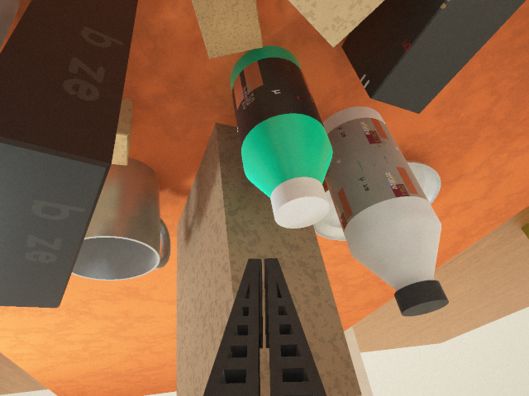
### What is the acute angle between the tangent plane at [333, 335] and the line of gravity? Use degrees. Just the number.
0

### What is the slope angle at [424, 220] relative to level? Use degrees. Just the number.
59

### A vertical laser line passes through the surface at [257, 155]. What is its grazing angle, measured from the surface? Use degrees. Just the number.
30

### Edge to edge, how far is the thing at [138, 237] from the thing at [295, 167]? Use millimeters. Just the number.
102

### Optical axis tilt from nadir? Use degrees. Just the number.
54

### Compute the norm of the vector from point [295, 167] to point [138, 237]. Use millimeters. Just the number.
140

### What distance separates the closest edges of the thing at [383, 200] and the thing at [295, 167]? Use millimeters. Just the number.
42

